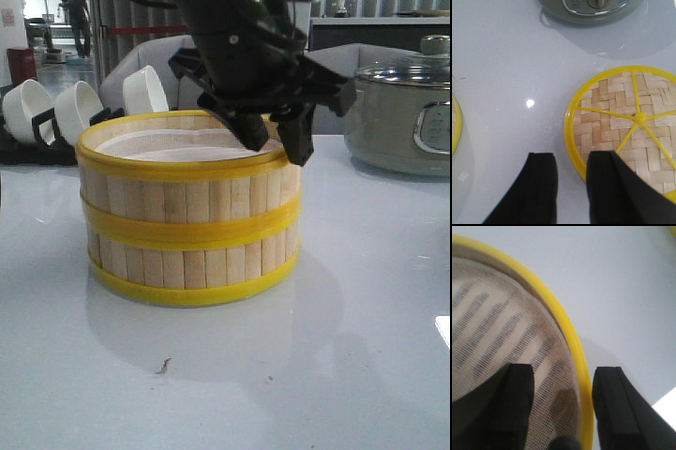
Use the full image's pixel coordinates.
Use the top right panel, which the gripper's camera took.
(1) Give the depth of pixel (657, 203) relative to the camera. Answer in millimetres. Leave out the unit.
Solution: 70
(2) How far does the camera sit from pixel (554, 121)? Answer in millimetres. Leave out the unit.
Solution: 385
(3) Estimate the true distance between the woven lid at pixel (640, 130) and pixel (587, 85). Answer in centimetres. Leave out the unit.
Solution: 11.7
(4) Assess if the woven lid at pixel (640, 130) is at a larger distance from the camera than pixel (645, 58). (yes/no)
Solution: No.
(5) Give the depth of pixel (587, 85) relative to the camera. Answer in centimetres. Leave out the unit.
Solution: 38.3
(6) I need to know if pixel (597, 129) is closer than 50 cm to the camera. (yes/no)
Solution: Yes.
